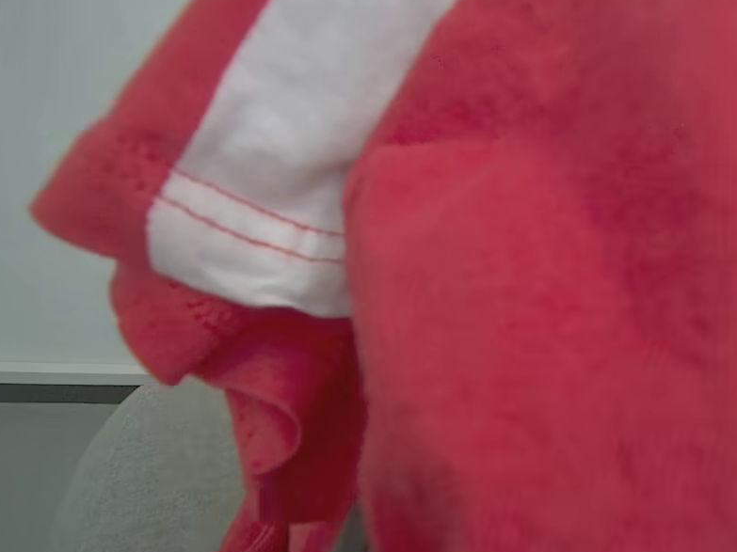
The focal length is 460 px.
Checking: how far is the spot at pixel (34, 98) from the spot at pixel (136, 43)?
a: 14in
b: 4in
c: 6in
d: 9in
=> b
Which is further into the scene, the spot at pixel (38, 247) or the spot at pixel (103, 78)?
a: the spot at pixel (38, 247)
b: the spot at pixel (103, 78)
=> a
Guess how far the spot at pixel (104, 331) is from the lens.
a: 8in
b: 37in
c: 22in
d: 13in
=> c
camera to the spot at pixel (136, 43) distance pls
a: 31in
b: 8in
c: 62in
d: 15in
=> d
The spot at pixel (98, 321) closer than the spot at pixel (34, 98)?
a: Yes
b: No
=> b
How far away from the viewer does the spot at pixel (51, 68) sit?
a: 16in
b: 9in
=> a
